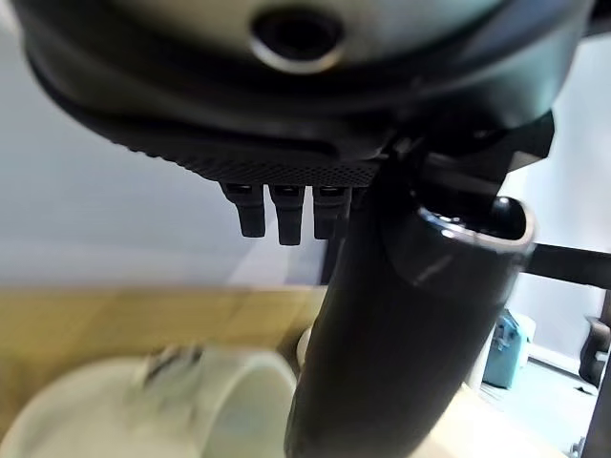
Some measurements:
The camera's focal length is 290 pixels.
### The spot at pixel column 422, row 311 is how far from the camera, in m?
around 0.058 meters

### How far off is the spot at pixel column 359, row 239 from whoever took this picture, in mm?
around 61 millimeters

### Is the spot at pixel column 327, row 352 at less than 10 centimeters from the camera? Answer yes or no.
yes

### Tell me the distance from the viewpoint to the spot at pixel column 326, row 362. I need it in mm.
around 73 millimeters

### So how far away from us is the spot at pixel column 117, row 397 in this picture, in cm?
around 16.4 centimeters

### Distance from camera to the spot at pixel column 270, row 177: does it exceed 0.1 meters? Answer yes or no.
no

